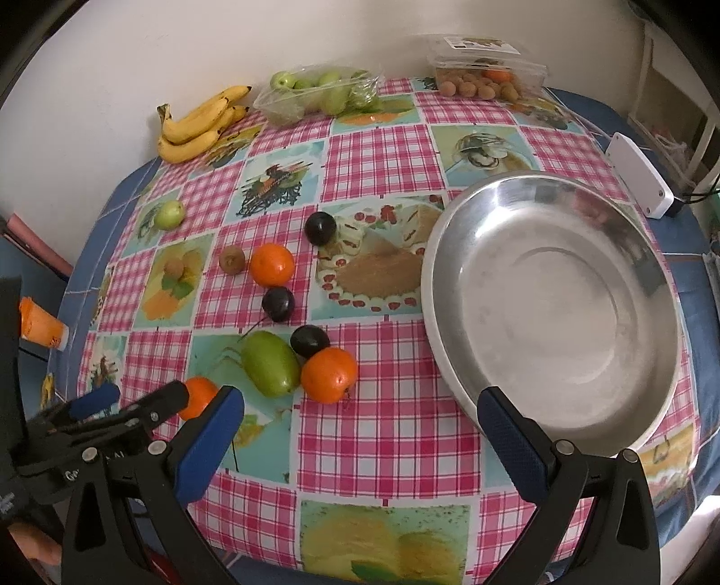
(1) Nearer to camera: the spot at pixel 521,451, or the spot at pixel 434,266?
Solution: The spot at pixel 521,451
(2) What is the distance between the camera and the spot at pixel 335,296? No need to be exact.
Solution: 21cm
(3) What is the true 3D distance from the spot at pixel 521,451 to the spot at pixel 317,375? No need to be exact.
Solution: 12cm
